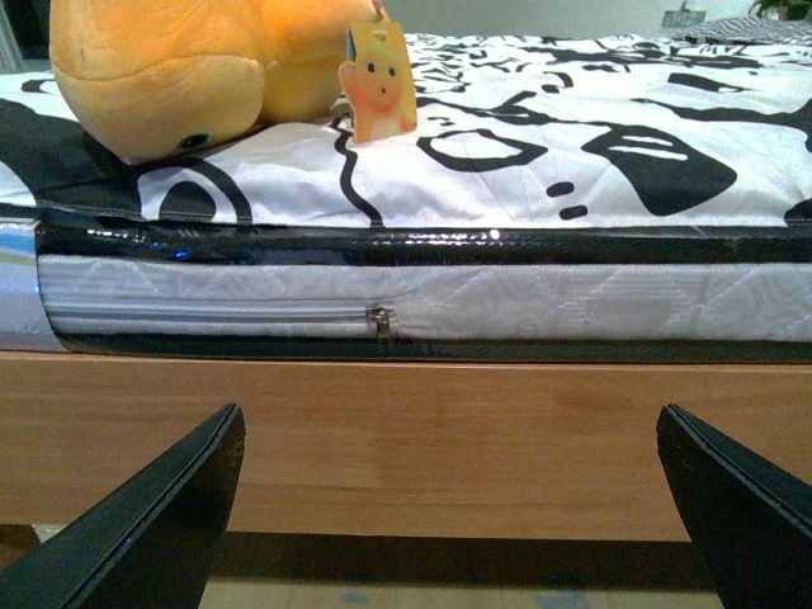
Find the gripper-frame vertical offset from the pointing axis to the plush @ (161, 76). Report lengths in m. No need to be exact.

up: 0.05 meters

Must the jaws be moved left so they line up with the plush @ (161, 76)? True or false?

true

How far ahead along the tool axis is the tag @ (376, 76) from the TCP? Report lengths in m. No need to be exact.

0.25 meters

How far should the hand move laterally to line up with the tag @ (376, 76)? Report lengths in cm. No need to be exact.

left: 3 centimeters

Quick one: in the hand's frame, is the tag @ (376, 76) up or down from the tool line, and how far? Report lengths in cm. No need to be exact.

up: 4 centimeters

